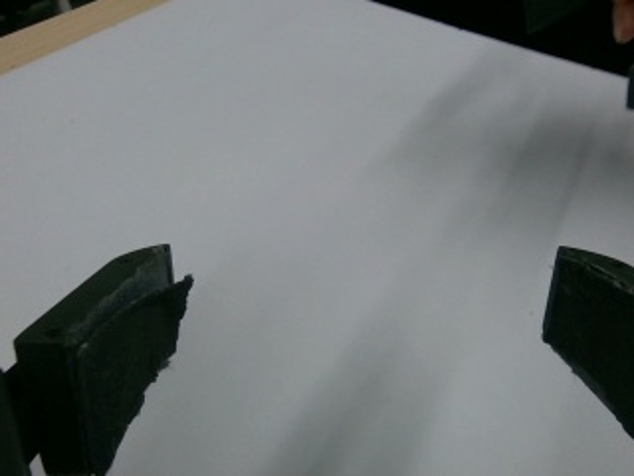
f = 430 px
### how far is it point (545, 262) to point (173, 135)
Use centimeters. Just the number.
24.8

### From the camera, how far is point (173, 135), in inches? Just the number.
11.6

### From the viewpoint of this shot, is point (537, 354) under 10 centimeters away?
No

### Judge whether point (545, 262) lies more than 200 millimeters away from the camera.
Yes

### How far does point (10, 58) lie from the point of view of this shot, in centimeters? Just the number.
34.5

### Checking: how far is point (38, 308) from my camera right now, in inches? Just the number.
8.2

